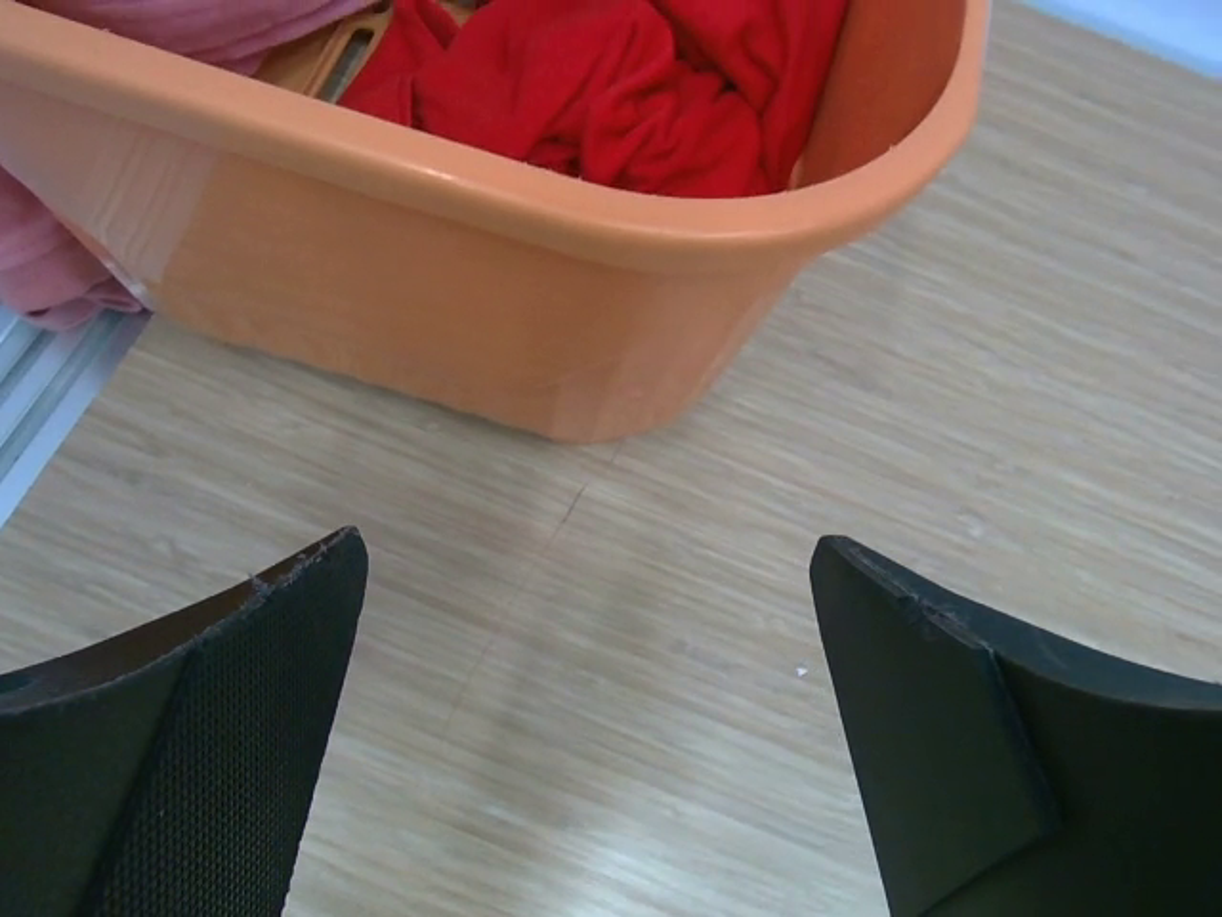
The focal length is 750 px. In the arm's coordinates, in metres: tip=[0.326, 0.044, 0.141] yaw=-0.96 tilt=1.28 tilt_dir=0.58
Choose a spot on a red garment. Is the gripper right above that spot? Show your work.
Red garment: at (655, 96)
Going straight down, the gripper lands at: (555, 652)
Error right in the picture ≈ 0.026 m
Error up in the picture ≈ 0.184 m
Picture right, in the arm's axes = (cos(yaw), sin(yaw)) = (cos(-0.96), sin(-0.96)) = (0.574, -0.819)
Picture up, in the arm's axes = (-sin(yaw), cos(yaw)) = (0.819, 0.574)
Move = error right × picture right + error up × picture up = 0.026 × (0.574, -0.819) + 0.184 × (0.819, 0.574) = (0.166, 0.084) m
Target = tip + move = (0.326, 0.044) + (0.166, 0.084) = (0.492, 0.128) m
Length of the move = √(0.166² + 0.084²) = 0.186 m
Lined up (within 0.02 m)? 0.186 ≥ 0.02, so no
